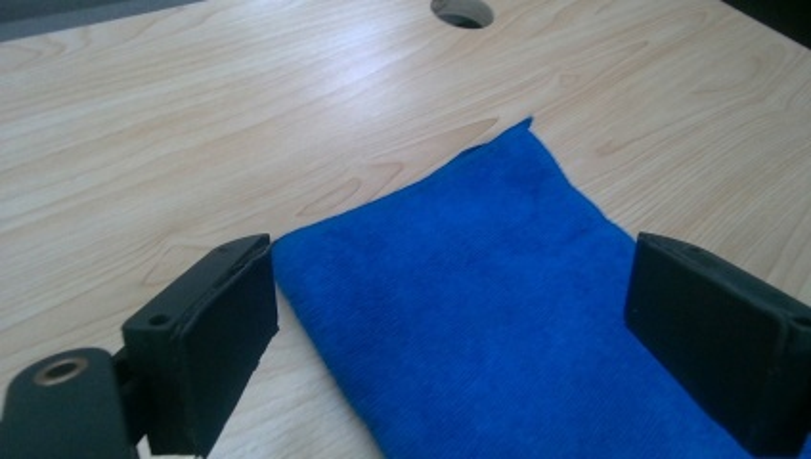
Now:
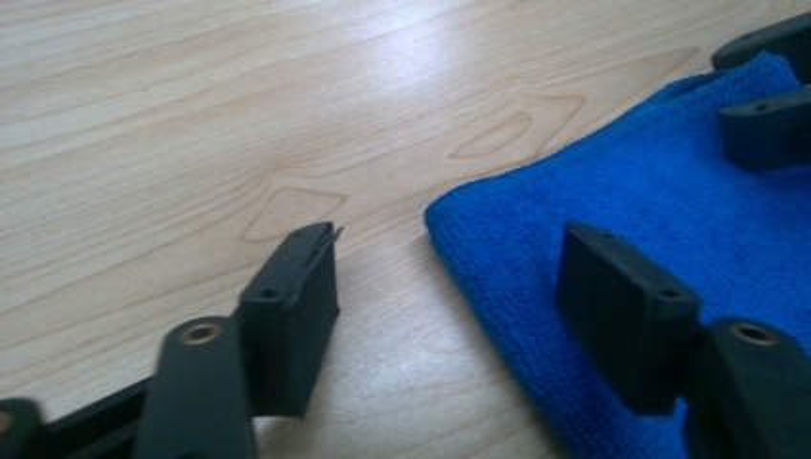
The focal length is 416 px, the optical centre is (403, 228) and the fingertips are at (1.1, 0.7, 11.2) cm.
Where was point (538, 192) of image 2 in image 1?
[345, 232]
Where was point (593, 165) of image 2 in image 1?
[393, 211]
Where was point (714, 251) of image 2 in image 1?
[467, 271]
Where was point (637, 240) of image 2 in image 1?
[414, 266]
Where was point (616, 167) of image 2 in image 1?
[411, 213]
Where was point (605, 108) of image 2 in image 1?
[418, 170]
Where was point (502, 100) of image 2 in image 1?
[341, 169]
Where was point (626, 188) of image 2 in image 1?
[415, 228]
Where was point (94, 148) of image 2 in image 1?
[33, 226]
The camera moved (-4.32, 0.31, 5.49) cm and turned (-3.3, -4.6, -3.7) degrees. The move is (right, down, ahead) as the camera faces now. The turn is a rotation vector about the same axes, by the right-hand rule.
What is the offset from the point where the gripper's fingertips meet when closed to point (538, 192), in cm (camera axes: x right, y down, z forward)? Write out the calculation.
In image 1: (345, 232)
Lens distortion: small
Without the rotation = (345, 232) rotated by (3.3, 4.6, 3.7) degrees = (379, 205)
Shift in x = 379 − 538 = -159 px
Pixels from centre = 379 − 403 = -24 px
Depth = (focal length × move right − pixels from centre × move ahead) ÷ shift = (416 × (-4.32) − (-24) × 5.49) ÷ (-159) = (-1797.12 − (-131.76)) ÷ (-159) = -1665.36 ÷ (-159) = 10.5 cm
Right of the camera = (x − centre x) × depth ÷ focal length = (538 − 403) × 10.5 ÷ 416 = 3.4 cm
Down from the camera = (y − centre y) × depth ÷ focal length = (192 − 228) × 10.5 ÷ 416 = -0.9 cm
From the fingertips = (right, down, depth) − fingertips = (3.4, -0.9, 10.5) − (1.1, 0.7, 11.2) = (2.3, -1.6, -0.7) cm
Is that point where the fingertips would close? maybe
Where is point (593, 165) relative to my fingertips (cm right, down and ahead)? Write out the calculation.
In image 1: (393, 211)
Lens distortion: small
Without the rotation = (393, 211) rotated by (3.3, 4.6, 3.7) degrees = (428, 187)
Shift in x = 428 − 593 = -165 px
Pixels from centre = 428 − 403 = 25 px
Depth = (focal length × move right − pixels from centre × move ahead) ÷ shift = (416 × (-4.32) − 25 × 5.49) ÷ (-165) = (-1797.12 − 137.25) ÷ (-165) = -1934.37 ÷ (-165) = 11.7 cm
Right of the camera = (x − centre x) × depth ÷ focal length = (593 − 403) × 11.7 ÷ 416 = 5.3 cm
Down from the camera = (y − centre y) × depth ÷ focal length = (165 − 228) × 11.7 ÷ 416 = -1.8 cm
From the fingertips = (right, down, depth) − fingertips = (5.3, -1.8, 11.7) − (1.1, 0.7, 11.2) = (4.2, -2.5, 0.5) cm
Is that point where the fingertips would close? no
